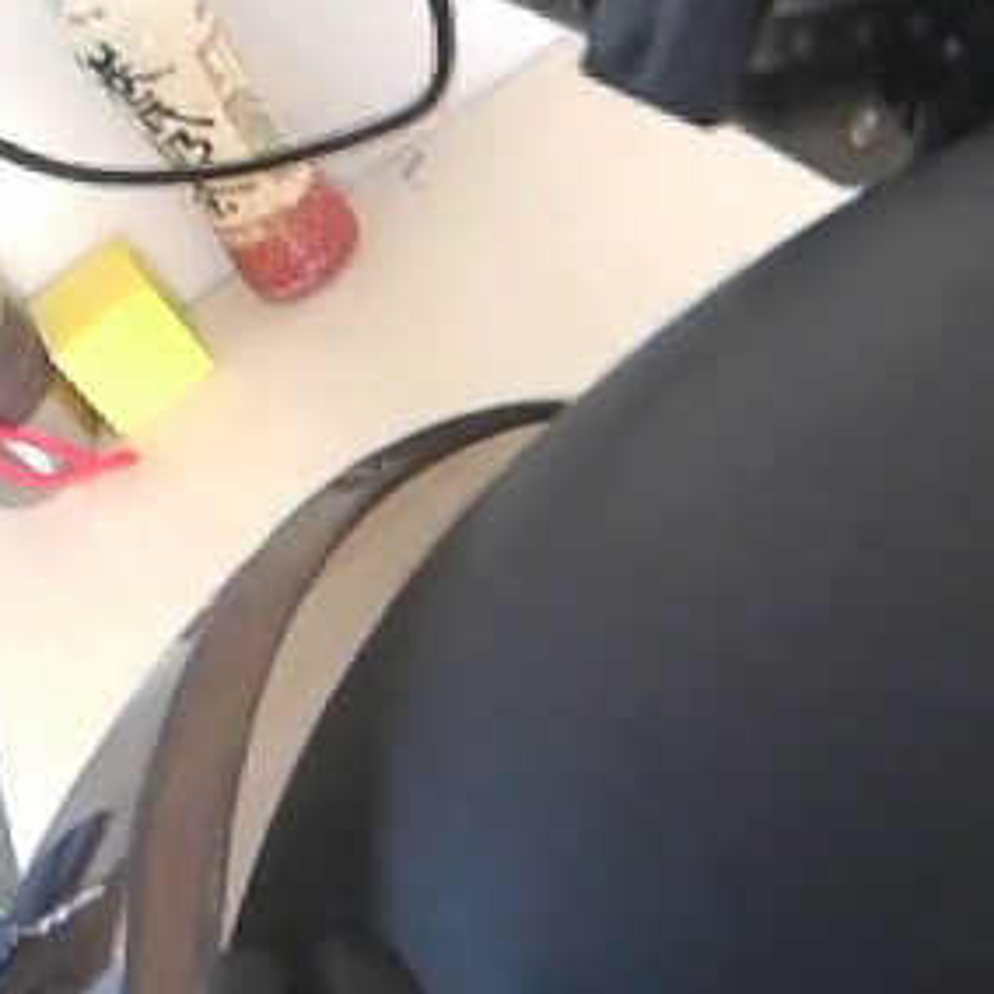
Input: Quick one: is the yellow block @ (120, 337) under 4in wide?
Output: Yes
